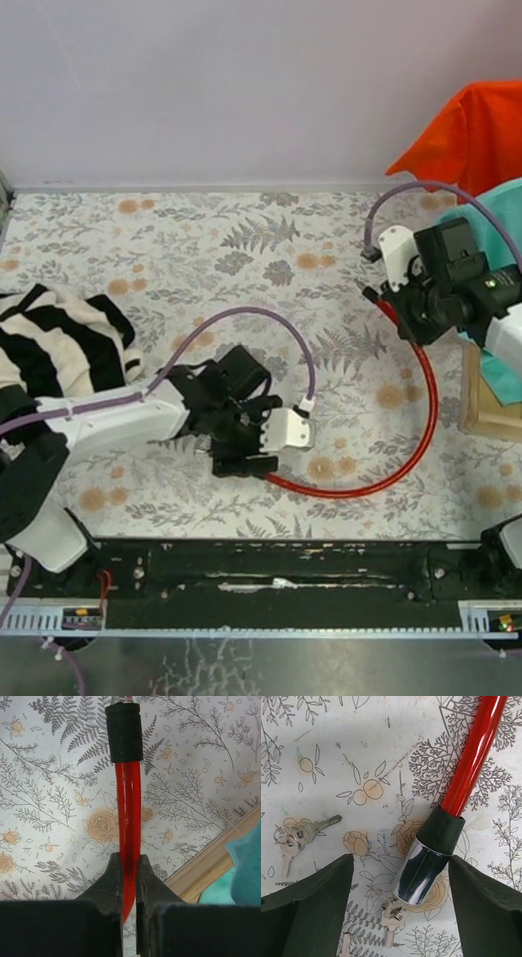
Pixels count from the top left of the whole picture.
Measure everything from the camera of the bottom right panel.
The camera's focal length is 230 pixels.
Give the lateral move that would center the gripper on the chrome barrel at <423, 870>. 1.3cm right, roughly.
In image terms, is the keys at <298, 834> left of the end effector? Yes.
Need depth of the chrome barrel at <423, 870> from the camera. It's about 14.0cm away.
